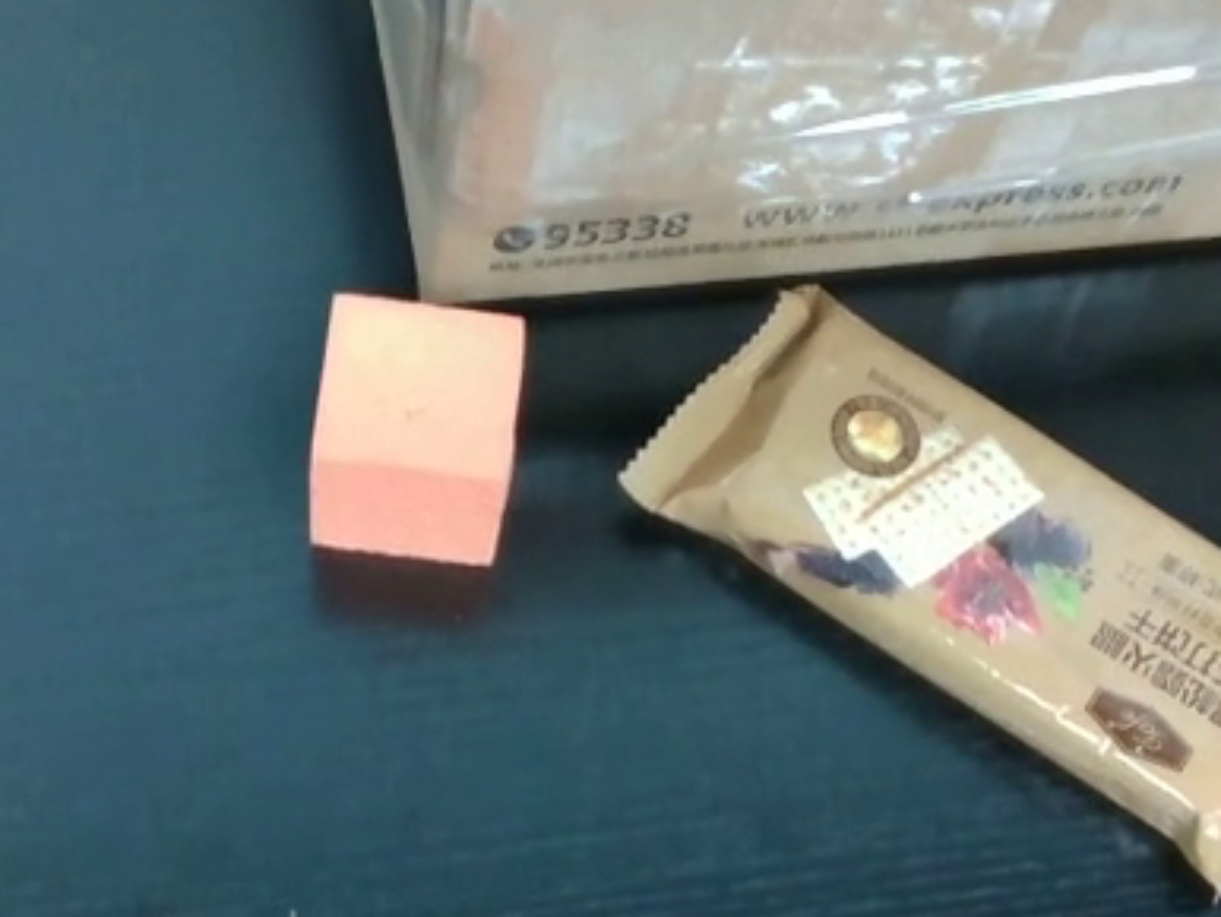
- Suppose the cracker packet near [893, 498] gets flicked horizontally so it leaves the picture as soon as possible. Does it go left or right?
- right
- If this image were mirrored left-to-right, would the cracker packet near [893, 498] then be to the right or left of the orange block near [415, 412]?
- left
